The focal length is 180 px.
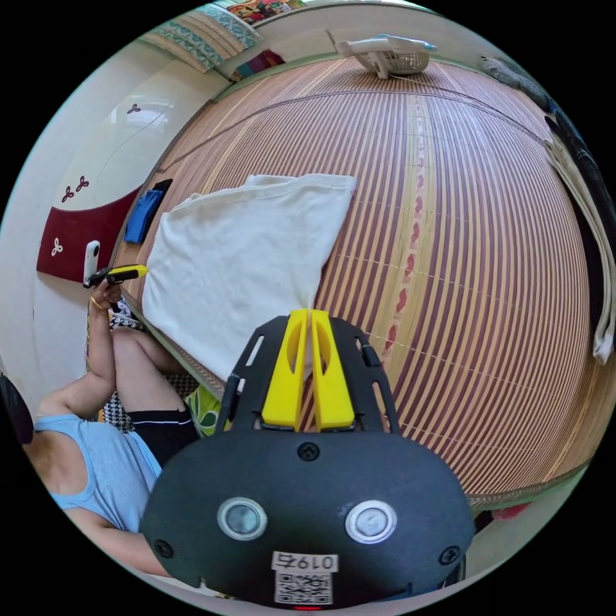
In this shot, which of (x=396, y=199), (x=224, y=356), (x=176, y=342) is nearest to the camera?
(x=396, y=199)

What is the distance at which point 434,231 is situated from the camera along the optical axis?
21.9 cm

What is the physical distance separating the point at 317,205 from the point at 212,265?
29.5cm

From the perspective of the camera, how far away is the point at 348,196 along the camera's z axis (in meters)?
0.268

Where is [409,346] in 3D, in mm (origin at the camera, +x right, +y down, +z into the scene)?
(138, 48, 225)

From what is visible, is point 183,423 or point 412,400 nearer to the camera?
point 412,400

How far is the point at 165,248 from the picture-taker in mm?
510

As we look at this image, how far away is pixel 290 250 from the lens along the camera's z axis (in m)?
0.308

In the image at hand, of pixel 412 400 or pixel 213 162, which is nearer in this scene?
pixel 412 400

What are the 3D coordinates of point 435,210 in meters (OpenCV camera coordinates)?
(0.200, -0.163, 0.218)

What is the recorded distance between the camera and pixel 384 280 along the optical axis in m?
0.250

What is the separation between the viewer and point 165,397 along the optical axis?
0.638 meters

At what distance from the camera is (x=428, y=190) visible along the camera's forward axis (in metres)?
0.222

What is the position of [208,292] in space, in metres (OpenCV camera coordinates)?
(-0.253, -0.049, 0.407)

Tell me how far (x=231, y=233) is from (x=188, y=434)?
86.6 cm

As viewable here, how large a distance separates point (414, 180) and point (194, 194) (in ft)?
2.101

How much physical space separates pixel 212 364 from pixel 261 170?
507 mm

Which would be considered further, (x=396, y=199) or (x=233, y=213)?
(x=233, y=213)

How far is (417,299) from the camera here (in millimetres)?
226

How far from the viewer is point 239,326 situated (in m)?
0.359

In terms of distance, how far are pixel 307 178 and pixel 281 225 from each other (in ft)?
0.351

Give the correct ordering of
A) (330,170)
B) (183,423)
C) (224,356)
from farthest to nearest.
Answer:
1. (183,423)
2. (224,356)
3. (330,170)

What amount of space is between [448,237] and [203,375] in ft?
1.951
